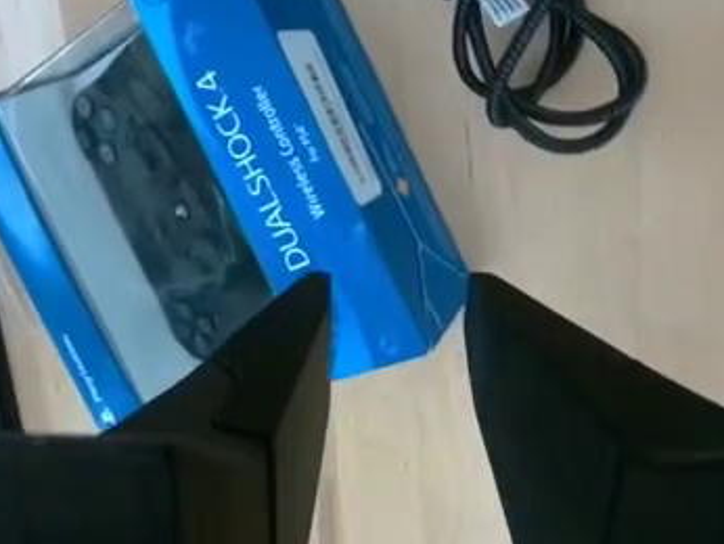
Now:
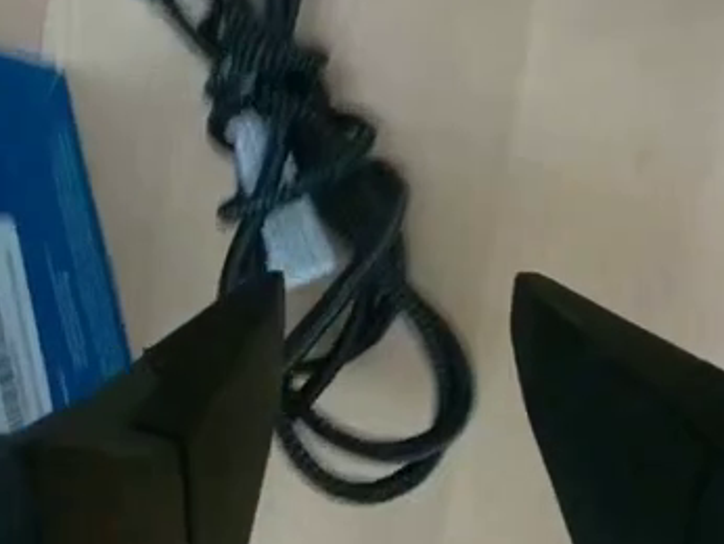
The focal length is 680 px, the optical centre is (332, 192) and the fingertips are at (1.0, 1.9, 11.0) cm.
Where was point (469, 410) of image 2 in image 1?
[645, 80]
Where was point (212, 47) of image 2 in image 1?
out of view
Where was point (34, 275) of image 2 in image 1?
[331, 65]
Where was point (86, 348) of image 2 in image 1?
[370, 110]
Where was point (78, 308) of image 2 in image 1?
[358, 86]
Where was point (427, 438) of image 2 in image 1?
[618, 103]
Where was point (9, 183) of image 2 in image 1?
[303, 6]
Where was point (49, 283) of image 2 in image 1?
[340, 70]
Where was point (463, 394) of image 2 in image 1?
[638, 72]
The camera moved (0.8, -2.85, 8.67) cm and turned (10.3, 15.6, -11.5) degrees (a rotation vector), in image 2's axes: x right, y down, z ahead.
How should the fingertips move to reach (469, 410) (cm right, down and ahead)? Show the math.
Match in image 1: (645, 80)
Lens distortion: small
With the camera's turn undone = (645, 80) rotated by (-10.3, -15.6, 11.5) degrees = (443, 248)
Parallax in y = 248 - 410 = -162 px
Pixels from centre = 248 - 192 = 56 px
Depth = (focal length * move down - pixels from centre * move ahead) / parallax = (680 * (-2.85) - 56 * 8.67) / (-162) = (-1938 - 485.52) / (-162) = -2423.52 / (-162) = 15.0 cm
Right of the camera = (x - centre x) * depth / focal length = (469 - 332) * 15.0 / 680 = 3.0 cm
Down from the camera = (y - centre y) * depth / focal length = (410 - 192) * 15.0 / 680 = 4.8 cm
Offset = (right, down, depth) - fingertips = (3.0, 4.8, 15.0) - (1.0, 1.9, 11.0) = (2.0, 2.9, 4.0) cm
Between the fingers? no
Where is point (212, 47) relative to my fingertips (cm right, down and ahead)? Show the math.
Match in image 1: out of view, so can't triangulate
Depth: about 17.2 cm
Right of the camera = (x - centre x) * depth / focal length = (212 - 332) * 17.2 / 680 = -3.0 cm
Down from the camera = (y - centre y) * depth / focal length = (47 - 192) * 17.2 / 680 = -3.7 cm
Offset = (right, down, depth) - fingertips = (-3.0, -3.7, 17.2) - (1.0, 1.9, 11.0) = (-4.0, -5.6, 6.2) cm
Between the fingers? no
